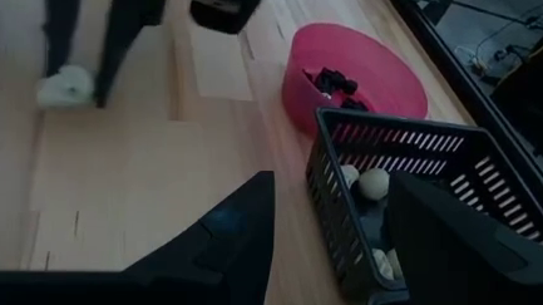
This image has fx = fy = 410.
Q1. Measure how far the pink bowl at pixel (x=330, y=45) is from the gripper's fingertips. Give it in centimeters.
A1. Measured from the fingertips, the pink bowl at pixel (x=330, y=45) is 26.5 centimeters away.

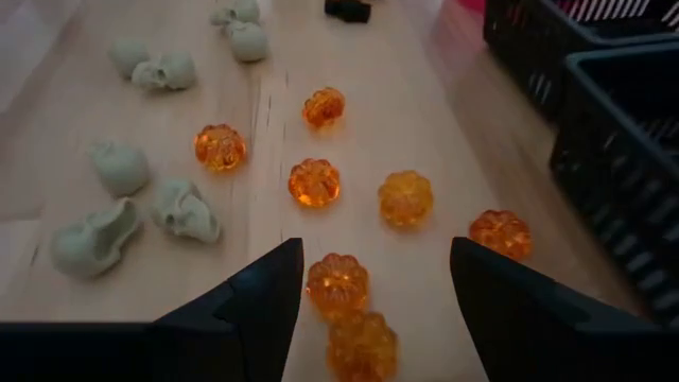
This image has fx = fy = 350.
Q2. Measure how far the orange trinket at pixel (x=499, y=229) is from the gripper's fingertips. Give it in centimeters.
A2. Measured from the fingertips, the orange trinket at pixel (x=499, y=229) is 6.1 centimeters away.

